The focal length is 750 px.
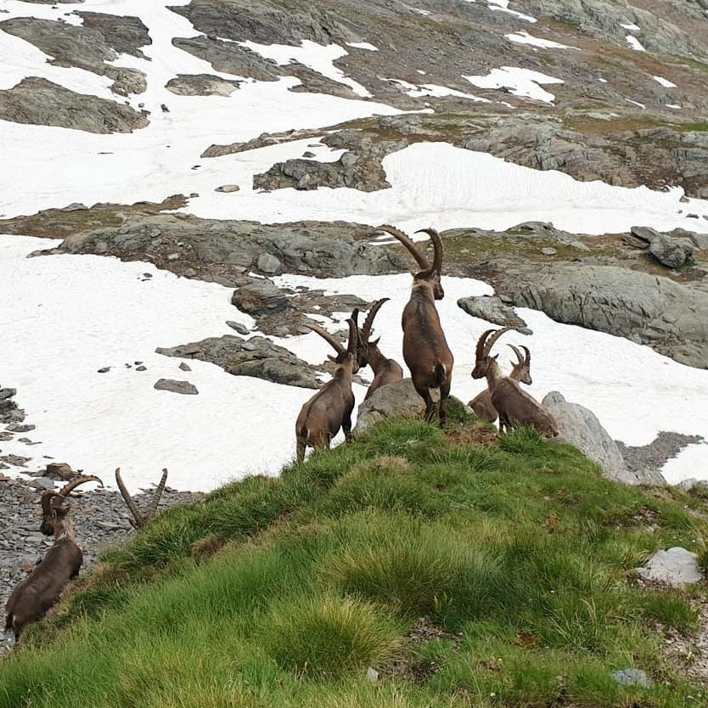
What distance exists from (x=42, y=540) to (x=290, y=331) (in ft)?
51.4

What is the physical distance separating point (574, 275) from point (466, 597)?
33447 millimetres

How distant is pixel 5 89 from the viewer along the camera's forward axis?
2566 inches

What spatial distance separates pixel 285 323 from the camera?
104ft

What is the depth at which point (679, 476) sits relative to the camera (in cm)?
2209

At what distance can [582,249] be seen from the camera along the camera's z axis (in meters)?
44.3

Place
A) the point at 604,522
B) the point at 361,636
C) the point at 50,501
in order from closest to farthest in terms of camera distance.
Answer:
the point at 361,636, the point at 604,522, the point at 50,501

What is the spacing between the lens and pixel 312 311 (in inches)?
1304

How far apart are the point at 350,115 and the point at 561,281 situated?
41.4 m

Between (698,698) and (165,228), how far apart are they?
38309 millimetres

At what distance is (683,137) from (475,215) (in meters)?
23.5

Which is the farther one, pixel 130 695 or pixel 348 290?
pixel 348 290

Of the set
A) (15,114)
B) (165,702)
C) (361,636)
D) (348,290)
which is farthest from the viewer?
(15,114)

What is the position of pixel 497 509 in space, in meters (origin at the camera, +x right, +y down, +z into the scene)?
(1.98, 2.13, 10.25)

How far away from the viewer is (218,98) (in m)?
77.0

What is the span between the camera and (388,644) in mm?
6079

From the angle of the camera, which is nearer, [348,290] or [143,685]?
[143,685]

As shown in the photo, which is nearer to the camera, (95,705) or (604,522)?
(95,705)

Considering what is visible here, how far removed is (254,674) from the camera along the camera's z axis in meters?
5.14

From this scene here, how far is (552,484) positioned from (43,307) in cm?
2556

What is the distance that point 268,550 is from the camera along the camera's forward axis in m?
8.21

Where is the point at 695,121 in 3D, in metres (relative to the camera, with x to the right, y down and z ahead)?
(33.65, -22.85, 71.16)

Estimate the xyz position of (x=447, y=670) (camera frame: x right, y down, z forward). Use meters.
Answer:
(0.72, 2.42, 5.80)
